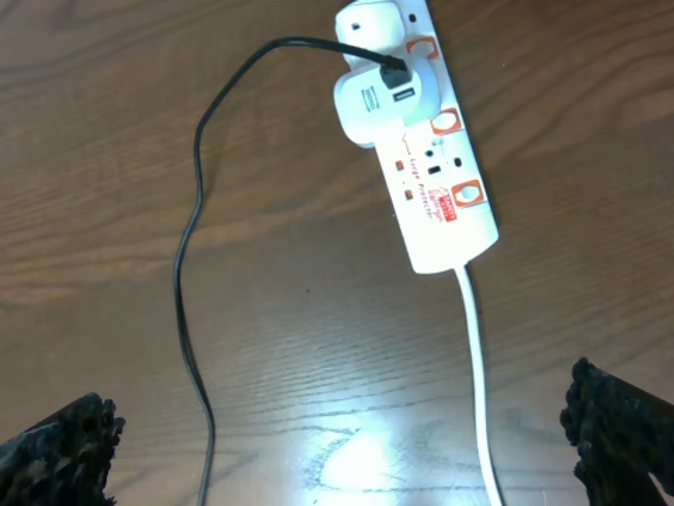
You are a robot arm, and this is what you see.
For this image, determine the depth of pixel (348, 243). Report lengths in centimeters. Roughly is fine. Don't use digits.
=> Thirty-seven centimetres
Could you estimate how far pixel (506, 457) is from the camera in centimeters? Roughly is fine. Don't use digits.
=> Thirty-six centimetres
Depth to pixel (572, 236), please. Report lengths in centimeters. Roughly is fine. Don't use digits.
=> Thirty-four centimetres
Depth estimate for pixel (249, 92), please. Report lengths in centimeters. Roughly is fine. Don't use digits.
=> Thirty-eight centimetres
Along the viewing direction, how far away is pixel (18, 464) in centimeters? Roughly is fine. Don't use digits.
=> Seven centimetres
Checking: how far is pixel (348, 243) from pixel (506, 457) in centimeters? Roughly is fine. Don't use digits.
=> Twenty-one centimetres
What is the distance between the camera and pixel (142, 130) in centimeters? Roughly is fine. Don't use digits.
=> Forty centimetres
